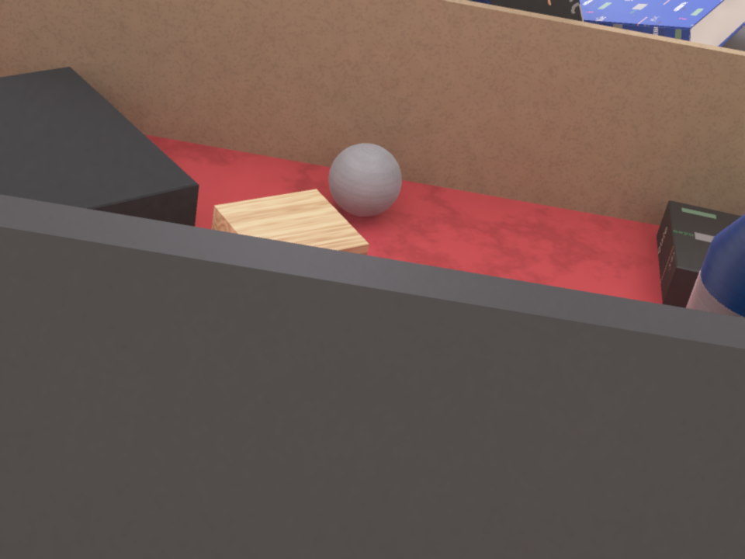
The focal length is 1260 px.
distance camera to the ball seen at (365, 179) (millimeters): 716
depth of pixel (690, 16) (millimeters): 837
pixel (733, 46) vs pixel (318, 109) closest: pixel (318, 109)
